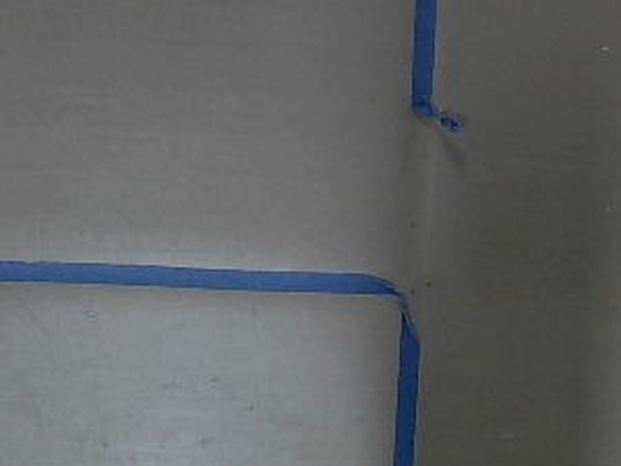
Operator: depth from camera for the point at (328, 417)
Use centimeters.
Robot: That's 47.6 centimeters.
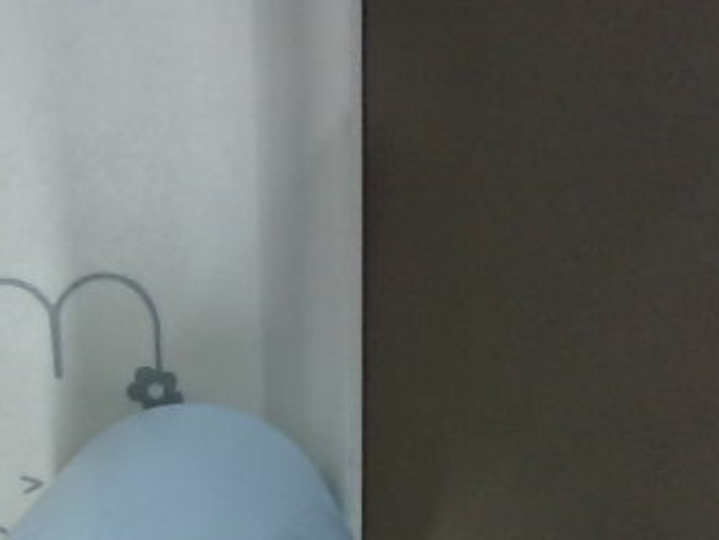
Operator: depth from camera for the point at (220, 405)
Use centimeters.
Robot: That's 20.1 centimeters.
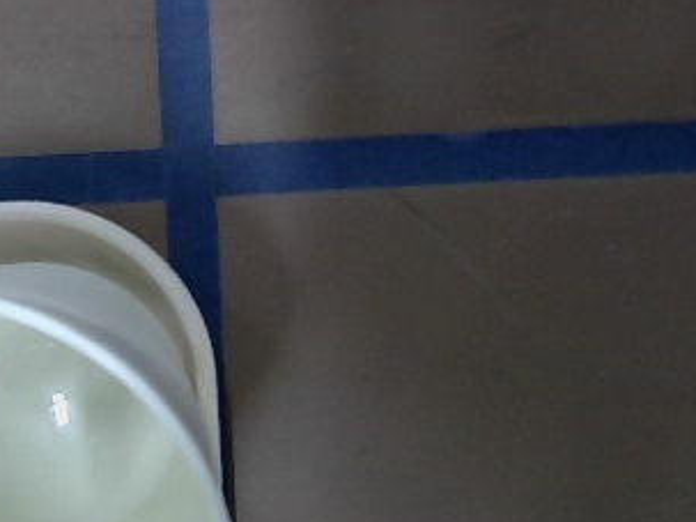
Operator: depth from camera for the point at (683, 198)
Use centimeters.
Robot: That's 21.2 centimeters.
